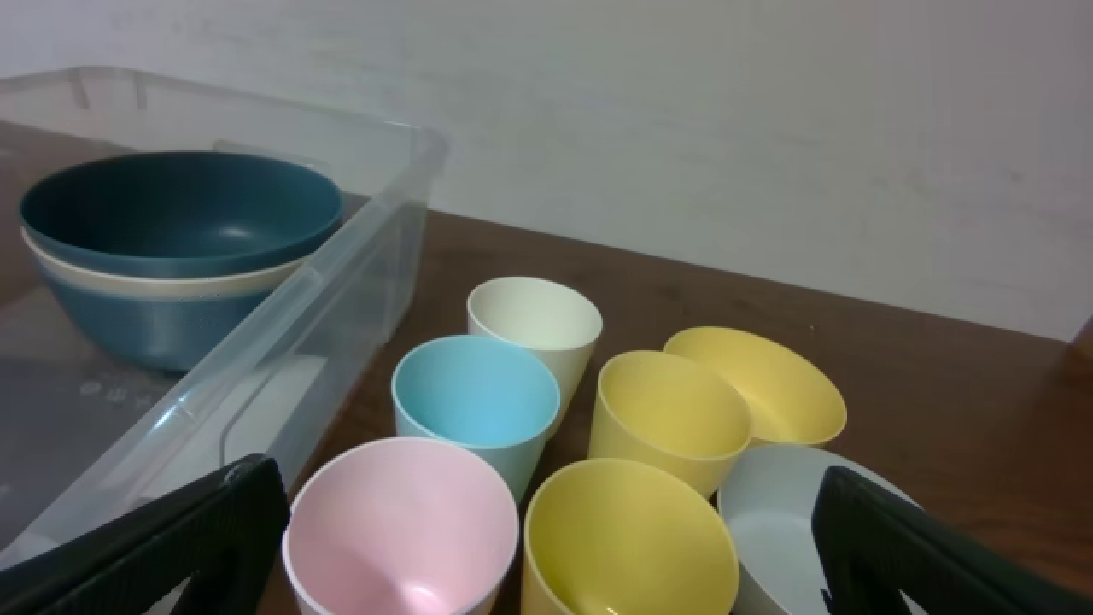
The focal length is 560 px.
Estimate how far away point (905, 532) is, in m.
0.07
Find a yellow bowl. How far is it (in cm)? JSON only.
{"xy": [794, 400], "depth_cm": 39.0}
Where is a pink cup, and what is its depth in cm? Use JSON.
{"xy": [403, 528], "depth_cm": 23.5}
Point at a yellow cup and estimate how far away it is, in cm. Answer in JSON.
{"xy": [627, 540], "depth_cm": 23.9}
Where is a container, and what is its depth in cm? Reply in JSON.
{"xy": [115, 111], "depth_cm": 40.5}
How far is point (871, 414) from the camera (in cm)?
42.9
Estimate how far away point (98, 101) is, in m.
0.40
